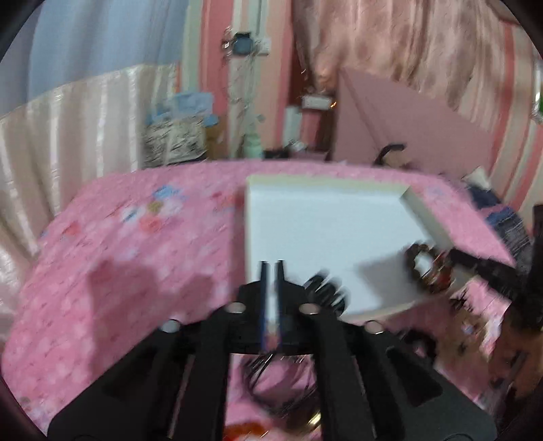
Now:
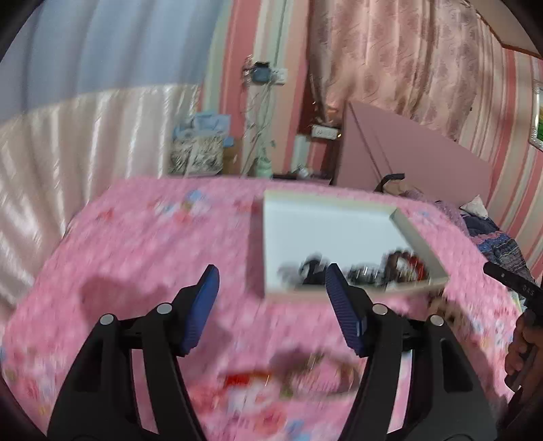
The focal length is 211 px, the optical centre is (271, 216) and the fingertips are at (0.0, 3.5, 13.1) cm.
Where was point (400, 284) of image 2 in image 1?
[422, 289]
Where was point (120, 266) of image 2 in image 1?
[83, 296]
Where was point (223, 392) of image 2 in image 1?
out of view
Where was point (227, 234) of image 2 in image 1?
[204, 240]
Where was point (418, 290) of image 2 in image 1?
[440, 294]
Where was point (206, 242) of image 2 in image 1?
[178, 254]
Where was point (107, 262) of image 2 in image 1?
[70, 293]
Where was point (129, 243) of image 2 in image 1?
[91, 265]
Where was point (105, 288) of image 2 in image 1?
[70, 325]
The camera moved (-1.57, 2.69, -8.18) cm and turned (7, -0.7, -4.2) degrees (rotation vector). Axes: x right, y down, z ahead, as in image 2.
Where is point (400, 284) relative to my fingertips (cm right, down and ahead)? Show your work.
Match in image 1: (422, 289)
Lens distortion: too large to triangulate
Depth ~ 27.6 cm
Right of the camera ~ 20.6 cm
Down from the camera ~ 10.8 cm
Offset = (right, down, depth) - fingertips = (20.6, 10.8, 27.6) - (0.0, 3.5, 13.1) = (20.6, 7.3, 14.5) cm
If I closed now, would that point be between the fingertips? no
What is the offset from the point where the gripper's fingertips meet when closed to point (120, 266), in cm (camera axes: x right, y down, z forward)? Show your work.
Match in image 1: (83, 296)
Lens distortion: too large to triangulate
Depth ~ 22.8 cm
Right of the camera ~ -20.5 cm
Down from the camera ~ 6.8 cm
Offset = (right, down, depth) - fingertips = (-20.5, 6.8, 22.8) - (0.0, 3.5, 13.1) = (-20.5, 3.3, 9.7) cm
If I closed now, would that point be between the fingertips? no
